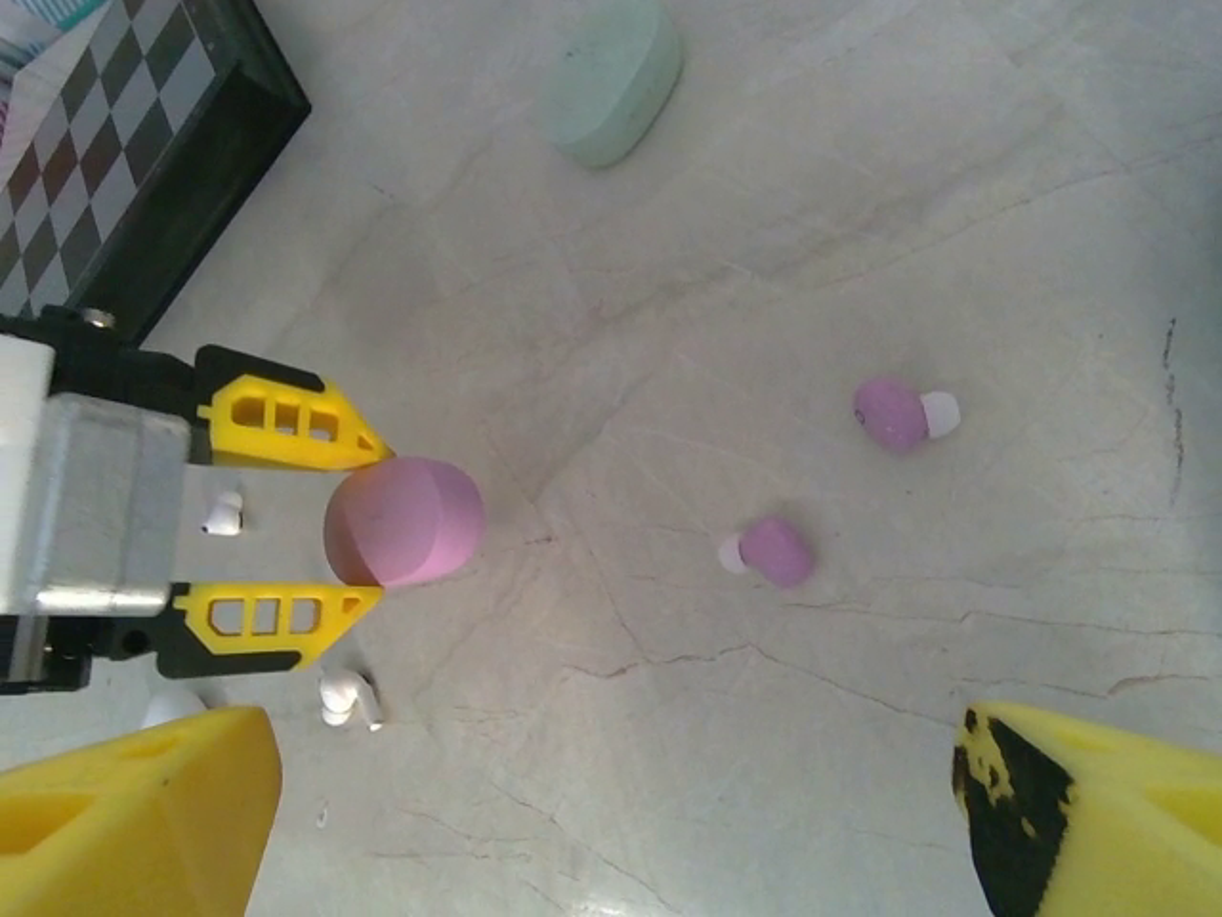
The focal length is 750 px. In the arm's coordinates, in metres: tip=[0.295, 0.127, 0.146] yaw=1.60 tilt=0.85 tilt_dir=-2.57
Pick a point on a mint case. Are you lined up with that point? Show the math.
Mint case: at (611, 86)
Going straight down, the gripper lands at: (866, 687)
Gap right in the image ≈ -0.059 m
Gap up in the image ≈ 0.199 m
Image right, in the arm's axes = (cos(yaw), sin(yaw)) = (cos(1.60), sin(1.60)) = (-0.029, 1.000)
Image up, in the arm's axes = (-sin(yaw), cos(yaw)) = (-1.000, -0.029)
Move = gap right × image right + gap up × image up = -0.059 × (-0.029, 1.000) + 0.199 × (-1.000, -0.029) = (-0.197, -0.065) m
New position = tip + move = (0.295, 0.127) + (-0.197, -0.065) = (0.098, 0.062) m
Distance to move = √((-0.197)² + (-0.065)²) = 0.207 m
Lined up (within 0.02 m)? 0.207 ≥ 0.02, so no
